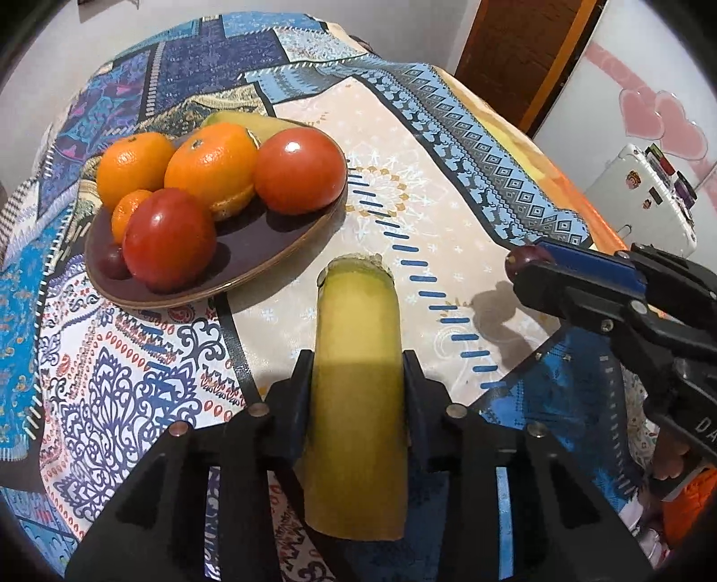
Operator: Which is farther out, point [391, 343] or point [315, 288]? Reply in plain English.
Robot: The farther one is point [315, 288].
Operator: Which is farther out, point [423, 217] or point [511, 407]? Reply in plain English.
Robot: The farther one is point [423, 217].
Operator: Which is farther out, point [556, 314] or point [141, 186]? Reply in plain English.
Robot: The farther one is point [141, 186].
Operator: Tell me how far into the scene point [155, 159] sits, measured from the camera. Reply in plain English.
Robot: Around 12.7 cm.
